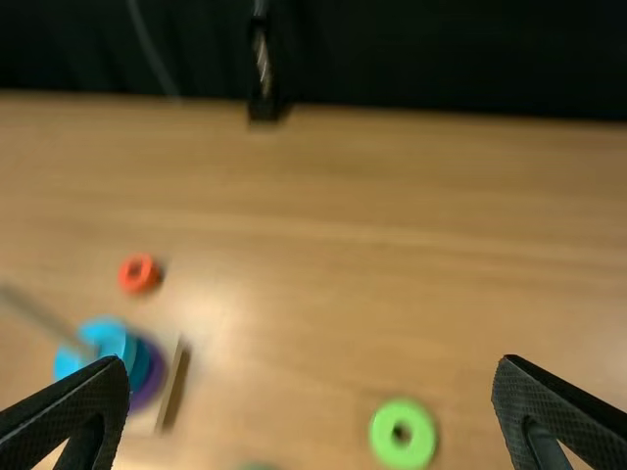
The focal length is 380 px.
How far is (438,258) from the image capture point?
16.54 inches

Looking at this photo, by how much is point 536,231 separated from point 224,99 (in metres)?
0.51

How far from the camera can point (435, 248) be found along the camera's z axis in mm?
429

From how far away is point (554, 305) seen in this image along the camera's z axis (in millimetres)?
377

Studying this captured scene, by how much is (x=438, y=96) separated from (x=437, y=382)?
1.628ft

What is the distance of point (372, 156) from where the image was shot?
52.6 centimetres

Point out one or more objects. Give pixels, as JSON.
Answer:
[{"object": "light green ring", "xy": [403, 433]}]

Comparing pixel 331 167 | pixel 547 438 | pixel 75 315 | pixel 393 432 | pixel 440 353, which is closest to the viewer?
pixel 547 438

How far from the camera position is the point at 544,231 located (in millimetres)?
431

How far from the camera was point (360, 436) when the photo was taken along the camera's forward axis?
1.050ft

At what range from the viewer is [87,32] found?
64.4cm

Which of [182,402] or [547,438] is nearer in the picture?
[547,438]

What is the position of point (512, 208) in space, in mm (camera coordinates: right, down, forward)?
(248, -35, 455)

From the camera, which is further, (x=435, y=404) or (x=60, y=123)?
(x=60, y=123)

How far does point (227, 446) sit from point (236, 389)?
4.8 centimetres

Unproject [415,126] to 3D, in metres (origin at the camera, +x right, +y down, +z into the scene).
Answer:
(0.160, -0.162, 0.557)

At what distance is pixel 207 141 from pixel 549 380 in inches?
22.06

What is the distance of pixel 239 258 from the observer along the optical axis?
1.440 ft
